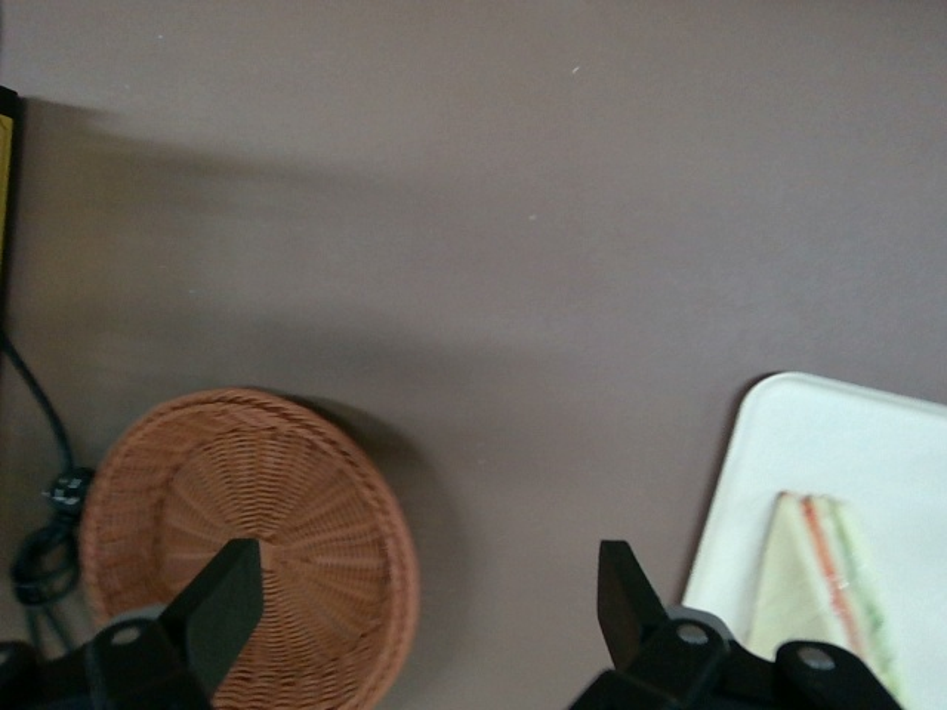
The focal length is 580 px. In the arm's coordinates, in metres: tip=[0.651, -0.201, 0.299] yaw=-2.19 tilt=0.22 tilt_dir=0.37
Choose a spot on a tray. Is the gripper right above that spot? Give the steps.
Tray: at (845, 444)
Where the gripper would land: (529, 411)
Offset right in the picture ≈ 0.228 m
Offset up in the picture ≈ -0.022 m
Picture right, in the arm's axes = (cos(yaw), sin(yaw)) = (cos(-2.19), sin(-2.19)) = (-0.580, -0.814)
Picture up, in the arm's axes = (-sin(yaw), cos(yaw)) = (0.814, -0.580)
Move = offset right · picture right + offset up · picture up = 0.228 · (-0.580, -0.814) + (-0.022) · (0.814, -0.580) = (-0.150, -0.173) m
Goal = tip + move = (0.651, -0.201) + (-0.150, -0.173) = (0.501, -0.374) m
Length of the move = √((-0.150)² + (-0.173)²) = 0.229 m
Lined up (within 0.02 m)? 0.229 ≥ 0.02, so no
